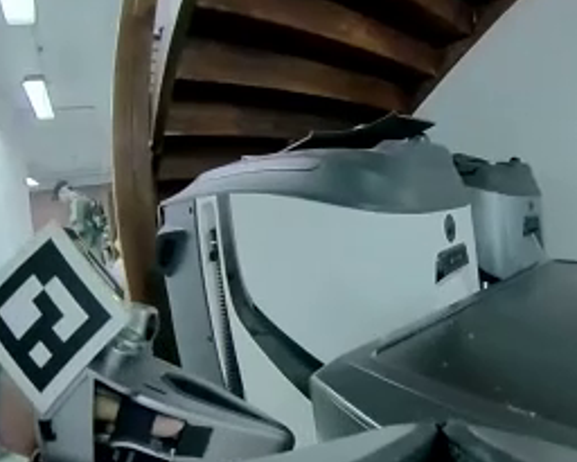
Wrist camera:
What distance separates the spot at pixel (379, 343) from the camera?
0.299 metres
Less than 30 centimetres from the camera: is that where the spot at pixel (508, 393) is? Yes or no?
Yes
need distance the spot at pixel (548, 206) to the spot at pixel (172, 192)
1.815 metres
